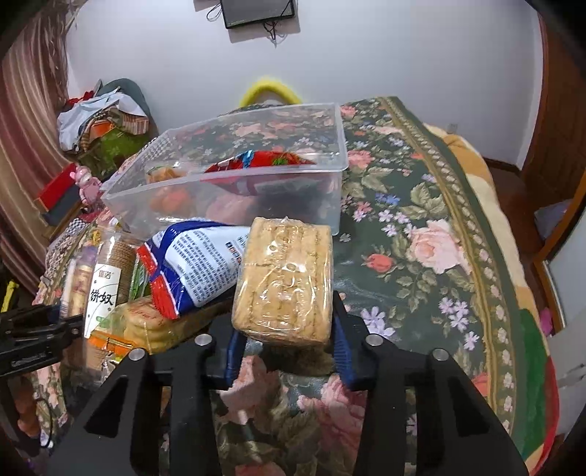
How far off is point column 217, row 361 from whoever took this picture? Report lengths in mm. Close to 69 millimetres.
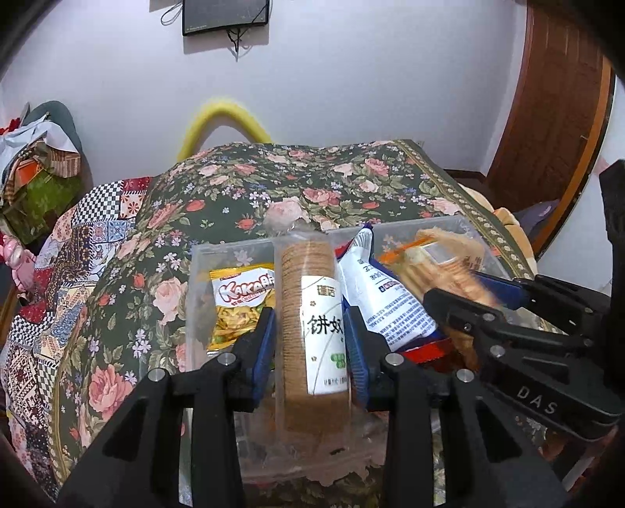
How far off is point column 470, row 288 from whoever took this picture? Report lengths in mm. Close to 133 millimetres.
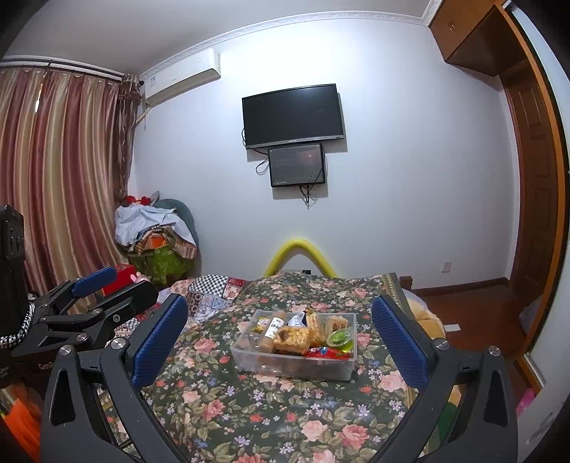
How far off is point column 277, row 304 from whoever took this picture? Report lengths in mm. Close to 701 millimetres.
